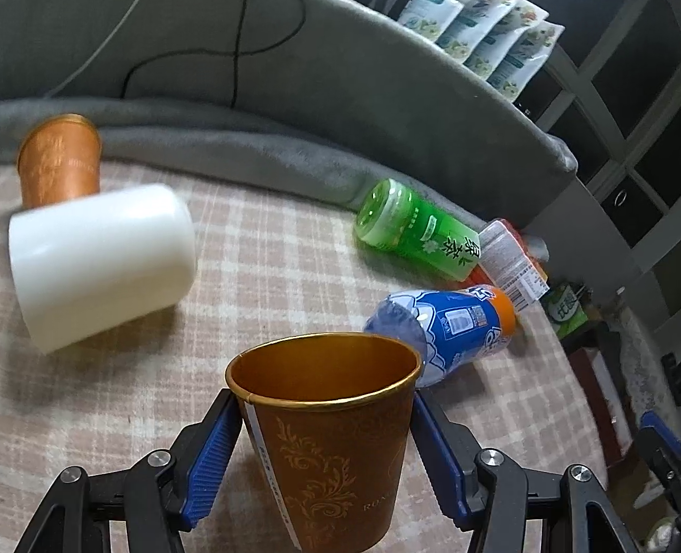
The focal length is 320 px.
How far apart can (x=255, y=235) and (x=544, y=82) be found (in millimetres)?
1461

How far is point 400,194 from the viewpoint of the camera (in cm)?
27.6

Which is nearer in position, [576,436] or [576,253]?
[576,436]

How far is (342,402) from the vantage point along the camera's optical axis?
0.080 m

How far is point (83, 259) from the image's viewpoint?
4.21 inches

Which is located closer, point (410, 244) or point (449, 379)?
point (449, 379)

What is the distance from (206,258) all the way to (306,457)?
0.173 m

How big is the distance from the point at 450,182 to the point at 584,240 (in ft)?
1.326

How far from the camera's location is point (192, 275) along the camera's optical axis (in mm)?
158

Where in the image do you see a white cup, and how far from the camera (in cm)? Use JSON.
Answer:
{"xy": [101, 263], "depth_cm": 11.4}

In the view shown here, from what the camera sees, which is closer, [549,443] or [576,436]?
[549,443]

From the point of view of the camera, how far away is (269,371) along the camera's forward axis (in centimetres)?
12.8

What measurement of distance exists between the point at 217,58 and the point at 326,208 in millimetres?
188

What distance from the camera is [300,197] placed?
316 millimetres

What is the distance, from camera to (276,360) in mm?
130

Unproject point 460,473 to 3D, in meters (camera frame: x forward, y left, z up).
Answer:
(0.067, -0.031, -0.049)

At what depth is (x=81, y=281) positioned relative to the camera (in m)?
0.106

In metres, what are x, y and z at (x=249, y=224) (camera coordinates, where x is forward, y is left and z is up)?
(0.261, 0.075, 0.044)
